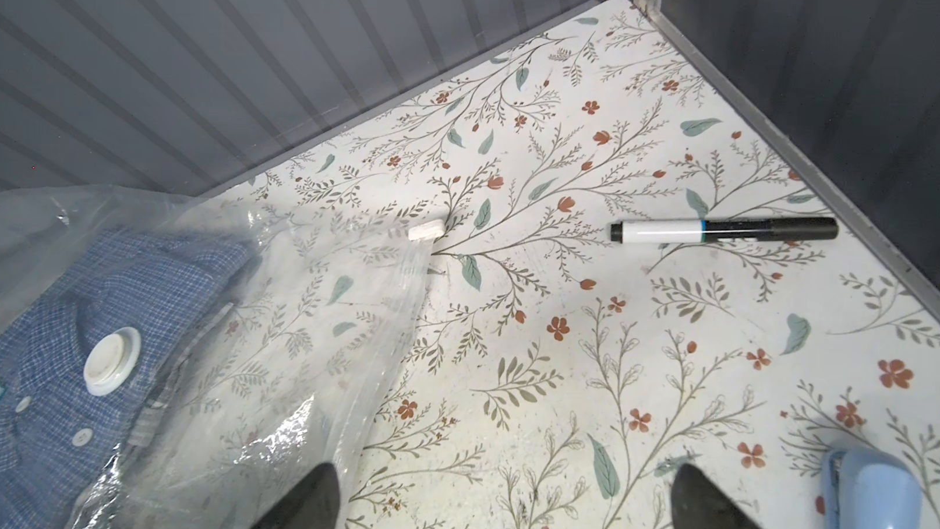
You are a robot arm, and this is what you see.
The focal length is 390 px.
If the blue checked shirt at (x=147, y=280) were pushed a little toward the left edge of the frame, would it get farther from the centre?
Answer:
Yes.
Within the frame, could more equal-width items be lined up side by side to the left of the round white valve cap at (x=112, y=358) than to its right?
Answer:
No.
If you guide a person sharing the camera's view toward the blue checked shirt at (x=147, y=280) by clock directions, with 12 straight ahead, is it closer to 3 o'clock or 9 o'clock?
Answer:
9 o'clock.
